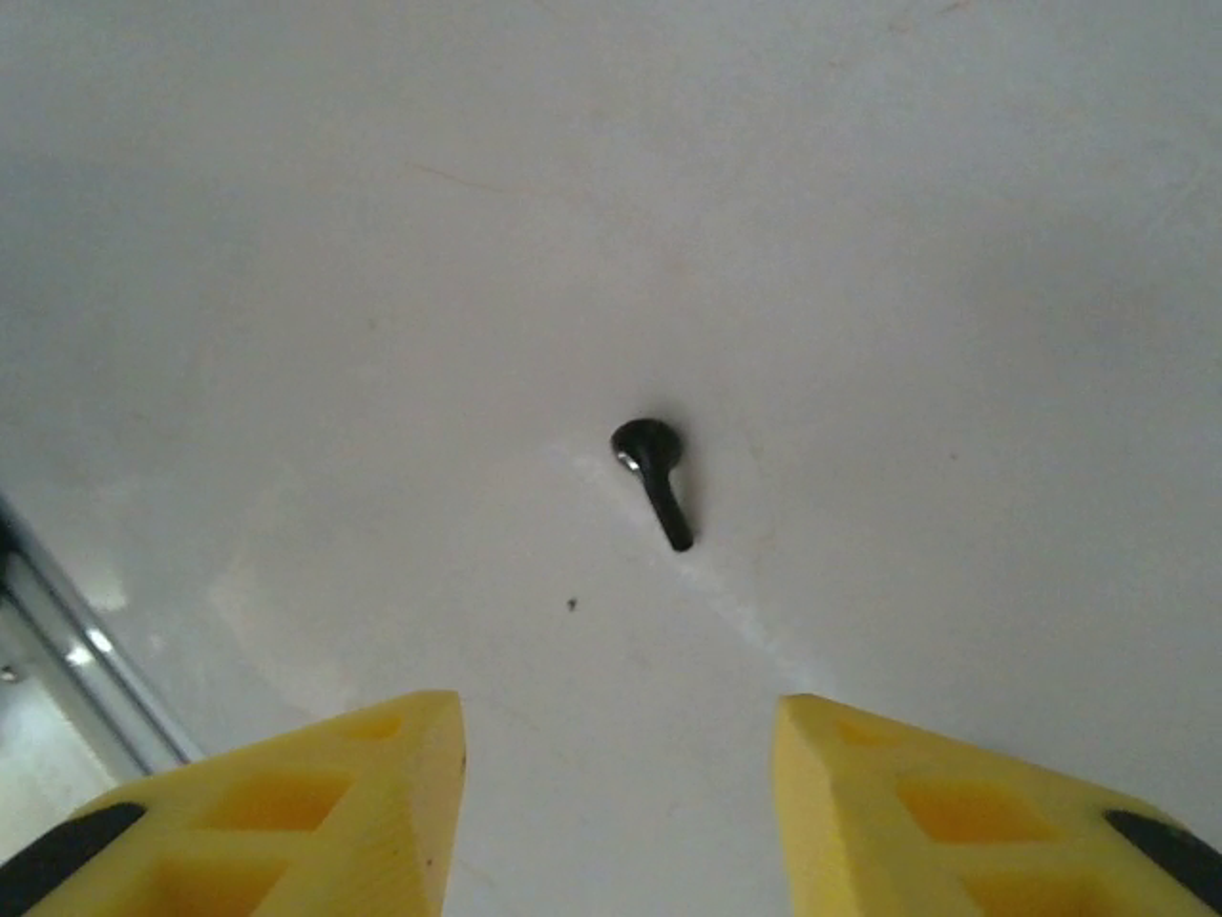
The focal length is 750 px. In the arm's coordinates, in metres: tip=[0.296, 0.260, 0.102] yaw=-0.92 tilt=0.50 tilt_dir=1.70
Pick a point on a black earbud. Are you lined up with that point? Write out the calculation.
Black earbud: pixel (653, 482)
Spot straight below the gripper: (779, 533)
Error right in the image ≈ -0.027 m
Error up in the image ≈ 0.011 m
Image right, in the arm's axes = (cos(yaw), sin(yaw)) = (cos(-0.92), sin(-0.92)) = (0.606, -0.796)
Image up, in the arm's axes = (-sin(yaw), cos(yaw)) = (0.796, 0.606)
Move = error right × image right + error up × image up = -0.027 × (0.606, -0.796) + 0.011 × (0.796, 0.606) = (-0.008, 0.028) m
Goal = tip + move = (0.296, 0.260) + (-0.008, 0.028) = (0.288, 0.288) m
Distance to move = √((-0.008)² + 0.028²) = 0.029 m
Lined up (within 0.02 m)? 0.029 ≥ 0.02, so no
